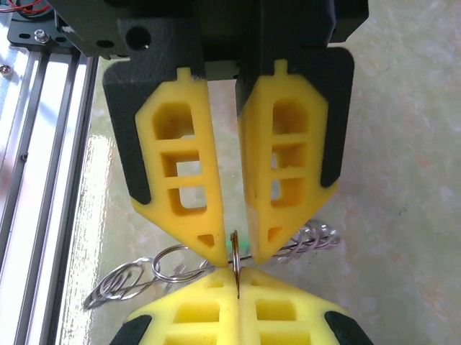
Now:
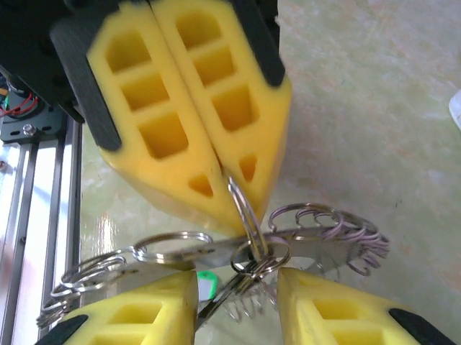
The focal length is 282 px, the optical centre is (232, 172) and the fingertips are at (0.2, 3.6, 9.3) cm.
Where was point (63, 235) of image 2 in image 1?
[65, 164]
